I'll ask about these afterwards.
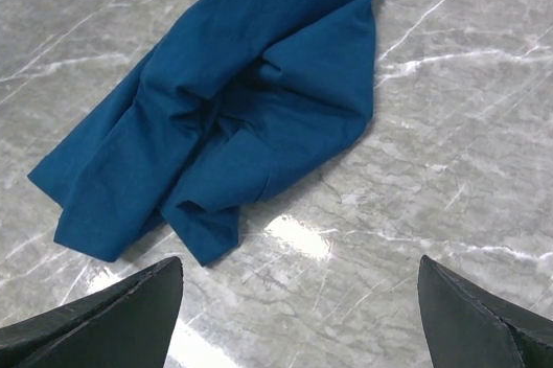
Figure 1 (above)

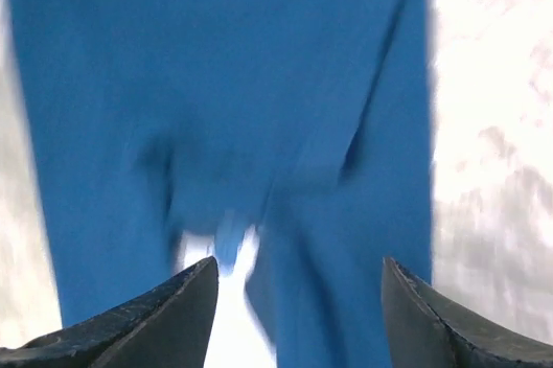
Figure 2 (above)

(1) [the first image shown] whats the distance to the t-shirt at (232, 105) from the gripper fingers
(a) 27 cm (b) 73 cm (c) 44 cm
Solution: (a)
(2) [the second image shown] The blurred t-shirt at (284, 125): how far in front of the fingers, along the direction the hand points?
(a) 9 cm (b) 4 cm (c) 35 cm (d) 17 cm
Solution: (a)
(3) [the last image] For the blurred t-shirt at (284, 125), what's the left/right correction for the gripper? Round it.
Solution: Left by 1 cm.
